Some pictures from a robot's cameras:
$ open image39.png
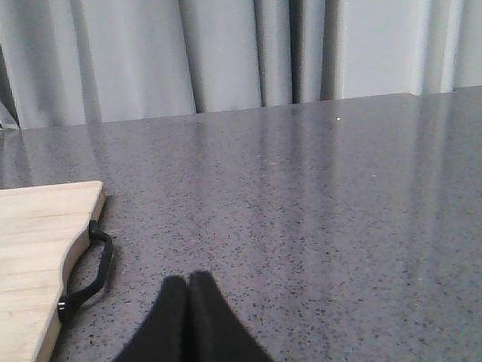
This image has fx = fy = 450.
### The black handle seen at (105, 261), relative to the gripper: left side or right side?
From what I can see, left.

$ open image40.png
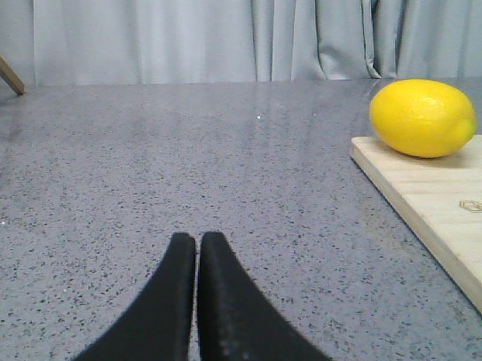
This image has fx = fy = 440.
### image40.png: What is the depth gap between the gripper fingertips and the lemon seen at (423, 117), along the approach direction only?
That'd be 228 millimeters.

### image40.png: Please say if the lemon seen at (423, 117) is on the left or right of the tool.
Right, no doubt.

